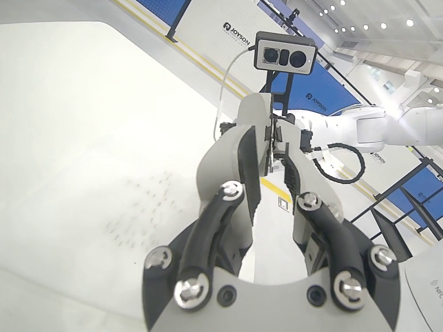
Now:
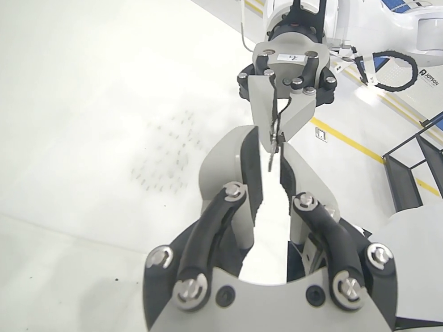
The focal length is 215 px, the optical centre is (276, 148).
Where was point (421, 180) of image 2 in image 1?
hidden
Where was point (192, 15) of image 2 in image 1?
[179, 90]
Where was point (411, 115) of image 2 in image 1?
[365, 189]
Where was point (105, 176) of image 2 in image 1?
[80, 228]
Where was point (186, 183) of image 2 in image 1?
[157, 241]
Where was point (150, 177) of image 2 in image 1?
[124, 232]
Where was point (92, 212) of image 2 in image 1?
[63, 263]
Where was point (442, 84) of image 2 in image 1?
[389, 162]
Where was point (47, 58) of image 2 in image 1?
[44, 111]
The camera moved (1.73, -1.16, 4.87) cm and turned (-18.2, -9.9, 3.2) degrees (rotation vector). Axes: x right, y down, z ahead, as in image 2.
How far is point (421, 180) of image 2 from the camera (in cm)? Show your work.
In image 1: hidden, so can't triangulate
Estimated depth ≈ 262.4 cm
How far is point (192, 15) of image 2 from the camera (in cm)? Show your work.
In image 1: (179, 90)
Lens distortion: too large to triangulate
Estimated depth ≈ 51.9 cm
